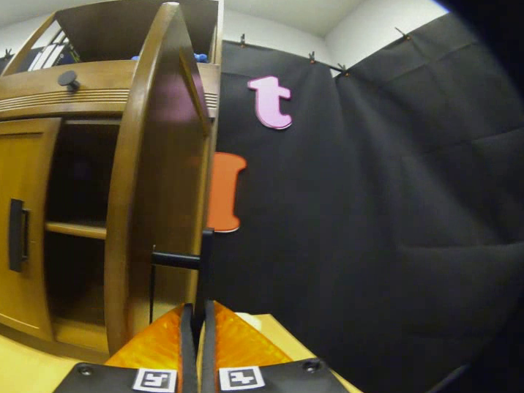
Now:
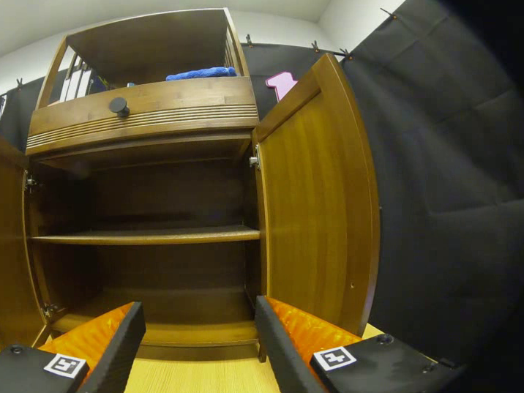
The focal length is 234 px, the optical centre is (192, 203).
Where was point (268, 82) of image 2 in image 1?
[251, 83]
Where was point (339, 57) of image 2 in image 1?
[334, 72]
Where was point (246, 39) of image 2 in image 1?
[240, 39]
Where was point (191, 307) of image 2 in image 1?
hidden
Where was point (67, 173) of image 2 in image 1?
hidden
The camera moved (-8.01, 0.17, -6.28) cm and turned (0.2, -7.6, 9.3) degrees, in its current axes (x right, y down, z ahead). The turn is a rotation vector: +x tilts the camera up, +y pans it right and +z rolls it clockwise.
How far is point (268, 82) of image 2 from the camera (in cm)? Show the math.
Match in image 1: (251, 83)
Lens distortion: too large to triangulate
Estimated depth ≈ 93.3 cm
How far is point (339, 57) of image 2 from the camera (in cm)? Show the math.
Match in image 1: (334, 72)
Lens distortion: too large to triangulate
Estimated depth ≈ 92.4 cm
